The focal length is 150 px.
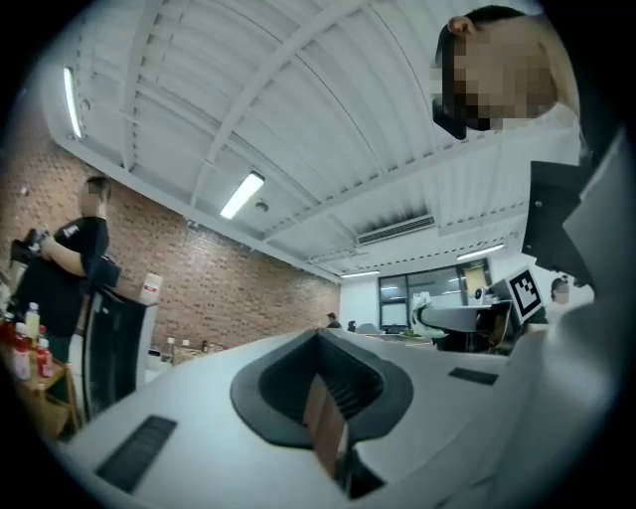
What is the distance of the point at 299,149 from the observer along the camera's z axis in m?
1.961

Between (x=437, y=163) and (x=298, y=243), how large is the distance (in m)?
3.848

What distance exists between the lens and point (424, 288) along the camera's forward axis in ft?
15.422

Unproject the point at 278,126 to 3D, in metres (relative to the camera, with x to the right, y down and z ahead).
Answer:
(-0.548, -1.726, 1.646)

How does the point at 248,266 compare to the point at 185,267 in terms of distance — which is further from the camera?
the point at 248,266

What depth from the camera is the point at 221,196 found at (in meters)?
2.867

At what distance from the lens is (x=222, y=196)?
9.399 ft

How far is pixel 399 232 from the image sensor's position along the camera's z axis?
2.870 meters

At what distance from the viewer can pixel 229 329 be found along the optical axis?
2.996m

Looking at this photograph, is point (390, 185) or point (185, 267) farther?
point (185, 267)

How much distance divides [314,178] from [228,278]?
301.3 cm

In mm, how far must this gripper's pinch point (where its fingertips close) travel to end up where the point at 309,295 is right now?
5408

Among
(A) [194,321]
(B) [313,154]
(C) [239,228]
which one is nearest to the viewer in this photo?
(B) [313,154]

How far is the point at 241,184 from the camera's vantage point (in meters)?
1.946

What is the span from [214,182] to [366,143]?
9.452 ft

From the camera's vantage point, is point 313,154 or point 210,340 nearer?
point 313,154

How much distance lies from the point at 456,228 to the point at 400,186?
84.53 inches

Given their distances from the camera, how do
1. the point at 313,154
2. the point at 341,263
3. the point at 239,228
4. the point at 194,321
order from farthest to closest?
the point at 341,263, the point at 239,228, the point at 194,321, the point at 313,154

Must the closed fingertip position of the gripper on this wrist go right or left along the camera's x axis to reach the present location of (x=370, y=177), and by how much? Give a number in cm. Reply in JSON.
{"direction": "right", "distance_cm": 85.2}

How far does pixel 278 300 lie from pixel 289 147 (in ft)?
12.705

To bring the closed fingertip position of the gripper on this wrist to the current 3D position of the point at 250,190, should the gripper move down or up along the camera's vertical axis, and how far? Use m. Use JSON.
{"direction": "up", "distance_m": 1.005}

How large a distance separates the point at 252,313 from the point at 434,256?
6176 millimetres

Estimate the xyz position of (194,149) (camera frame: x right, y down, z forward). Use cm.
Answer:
(-216.9, -180.0, 182.8)

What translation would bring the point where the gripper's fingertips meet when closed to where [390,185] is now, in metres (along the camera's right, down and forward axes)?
(1.083, -1.087, 1.937)

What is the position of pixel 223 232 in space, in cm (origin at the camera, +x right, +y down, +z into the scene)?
(-239.9, -51.7, 335.0)

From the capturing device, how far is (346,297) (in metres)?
6.692

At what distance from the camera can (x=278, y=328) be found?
158.15 inches
